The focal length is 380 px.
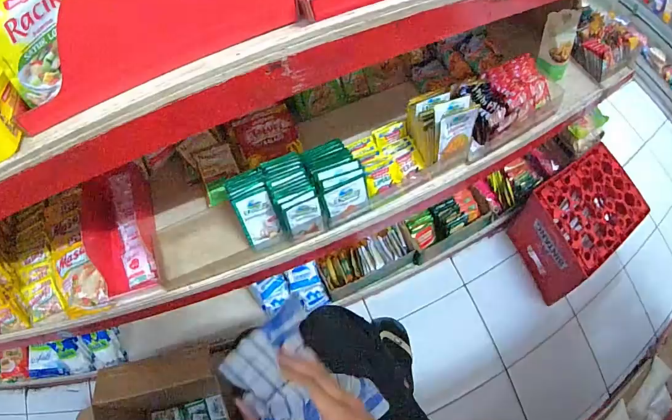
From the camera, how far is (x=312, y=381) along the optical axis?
1.099 ft

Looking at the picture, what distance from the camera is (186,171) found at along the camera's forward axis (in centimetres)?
70.9

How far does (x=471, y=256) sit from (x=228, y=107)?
97.6 centimetres

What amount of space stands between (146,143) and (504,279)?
3.596 feet

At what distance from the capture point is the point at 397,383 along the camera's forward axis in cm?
90.5

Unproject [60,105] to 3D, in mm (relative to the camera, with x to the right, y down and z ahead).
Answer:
(-279, -103, 301)

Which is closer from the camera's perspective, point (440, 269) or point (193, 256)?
point (193, 256)

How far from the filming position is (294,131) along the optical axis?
744 mm

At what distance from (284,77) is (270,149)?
1.329 feet

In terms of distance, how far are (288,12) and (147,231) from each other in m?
0.470

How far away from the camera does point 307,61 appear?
1.105 ft

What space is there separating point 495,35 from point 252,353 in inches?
36.12

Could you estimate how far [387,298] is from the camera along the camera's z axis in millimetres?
1085

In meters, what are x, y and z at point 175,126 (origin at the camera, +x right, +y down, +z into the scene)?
(-0.149, -0.077, 0.325)

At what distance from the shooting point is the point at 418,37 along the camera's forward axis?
37.3cm

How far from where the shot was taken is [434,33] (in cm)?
37.9

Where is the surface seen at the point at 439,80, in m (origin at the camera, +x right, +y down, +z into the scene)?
(0.249, -0.279, 0.811)

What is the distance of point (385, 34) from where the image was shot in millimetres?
352

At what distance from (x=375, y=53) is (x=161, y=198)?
543mm
